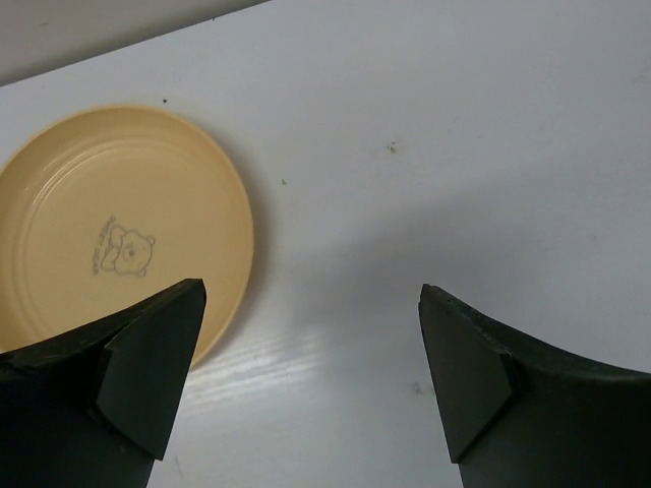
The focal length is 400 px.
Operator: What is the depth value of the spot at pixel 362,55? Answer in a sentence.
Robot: It's 30.1 cm away.
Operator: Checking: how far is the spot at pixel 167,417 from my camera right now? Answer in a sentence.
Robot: It's 11.9 cm away.
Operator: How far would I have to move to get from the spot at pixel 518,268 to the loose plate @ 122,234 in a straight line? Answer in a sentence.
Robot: It's about 28.1 cm.
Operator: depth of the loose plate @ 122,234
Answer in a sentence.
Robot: The camera is 29.1 cm from the loose plate @ 122,234.
